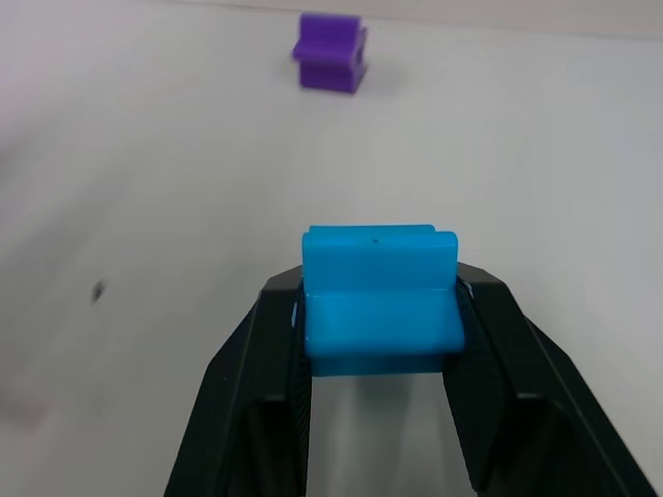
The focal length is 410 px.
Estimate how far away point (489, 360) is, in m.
0.063
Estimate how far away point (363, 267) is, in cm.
7.7
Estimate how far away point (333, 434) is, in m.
0.094
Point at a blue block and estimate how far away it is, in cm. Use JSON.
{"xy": [382, 299], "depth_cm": 7.7}
